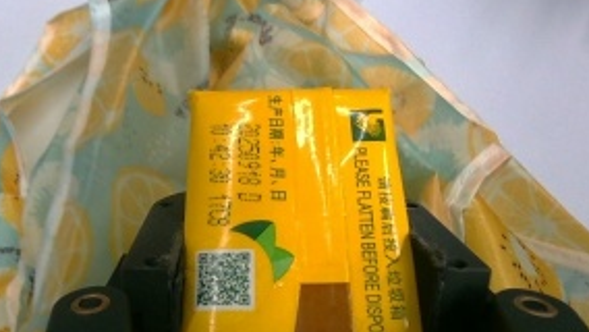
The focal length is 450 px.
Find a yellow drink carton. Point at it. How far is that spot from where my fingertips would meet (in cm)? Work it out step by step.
Where the fingertips would meet: pixel (283, 229), depth ~ 11.4 cm
Yellow drink carton: pixel (303, 272), depth ~ 8.2 cm
Ahead = object depth - fingertip depth = 8.2 - 11.4 = -3.2 cm
Right of the fingertips ~ 0.1 cm
Down from the fingertips ~ 0.6 cm
Distance = sqrt(ahead**2 + right**2 + down**2) = sqrt((-3.2)**2 + 0.1**2 + 0.6**2) = 3.3 cm
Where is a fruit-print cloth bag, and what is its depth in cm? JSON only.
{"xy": [65, 189], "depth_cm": 14.6}
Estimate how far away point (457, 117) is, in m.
0.17
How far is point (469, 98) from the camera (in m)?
0.24
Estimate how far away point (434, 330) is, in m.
0.08
